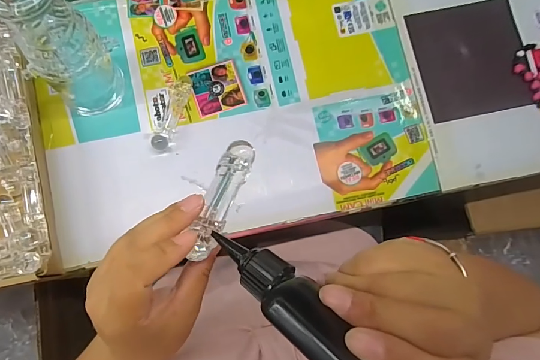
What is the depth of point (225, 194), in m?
0.23
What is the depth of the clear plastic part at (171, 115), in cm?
41.8
